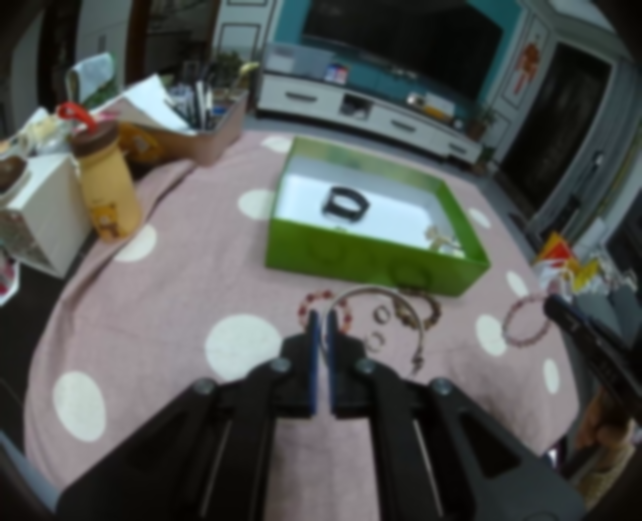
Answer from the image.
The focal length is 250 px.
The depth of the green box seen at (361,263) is 26 centimeters.
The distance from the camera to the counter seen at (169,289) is 22 centimeters.
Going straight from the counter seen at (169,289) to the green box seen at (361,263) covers 21 centimeters.
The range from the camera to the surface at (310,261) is 26 centimeters.
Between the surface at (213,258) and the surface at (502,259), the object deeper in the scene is the surface at (502,259).
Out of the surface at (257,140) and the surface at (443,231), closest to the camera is the surface at (443,231).
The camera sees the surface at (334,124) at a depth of 174 centimeters.
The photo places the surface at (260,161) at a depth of 41 centimeters.
